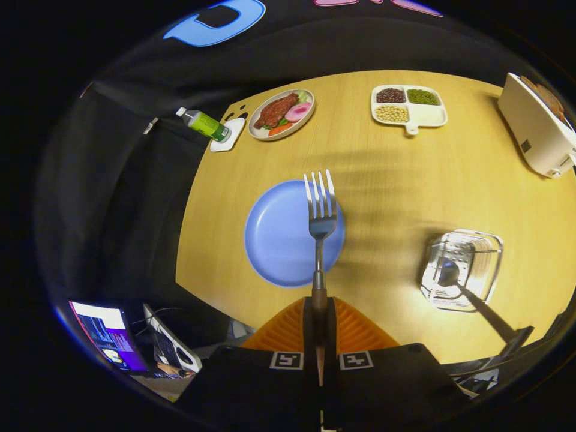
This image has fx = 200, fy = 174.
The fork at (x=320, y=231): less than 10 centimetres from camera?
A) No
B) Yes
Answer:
A)
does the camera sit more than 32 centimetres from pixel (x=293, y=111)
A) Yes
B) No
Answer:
A)
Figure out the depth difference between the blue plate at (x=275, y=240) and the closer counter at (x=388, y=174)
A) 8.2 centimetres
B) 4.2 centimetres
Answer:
A)
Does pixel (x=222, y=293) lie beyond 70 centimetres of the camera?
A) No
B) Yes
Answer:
A)
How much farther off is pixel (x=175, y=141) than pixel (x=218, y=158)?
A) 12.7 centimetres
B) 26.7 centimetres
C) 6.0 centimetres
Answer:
B)
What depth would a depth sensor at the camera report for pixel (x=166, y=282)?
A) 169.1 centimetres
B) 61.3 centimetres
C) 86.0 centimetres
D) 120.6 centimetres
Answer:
C)
